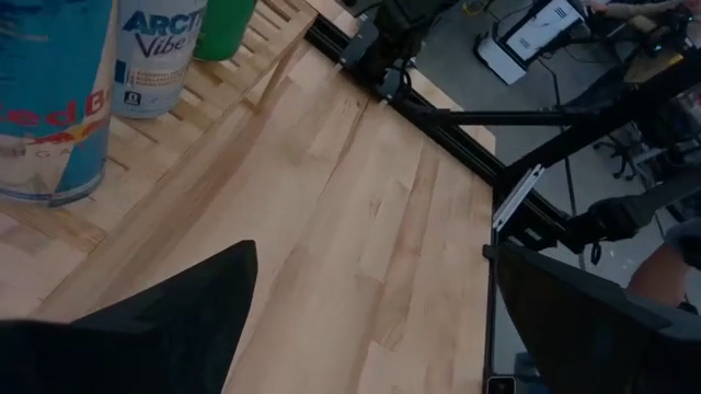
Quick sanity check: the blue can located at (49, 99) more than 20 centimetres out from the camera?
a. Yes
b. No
b.
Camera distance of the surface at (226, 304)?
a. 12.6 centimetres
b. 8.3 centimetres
b.
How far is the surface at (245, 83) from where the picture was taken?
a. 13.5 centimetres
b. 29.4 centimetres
b.
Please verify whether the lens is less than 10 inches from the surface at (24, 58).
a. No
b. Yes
b.
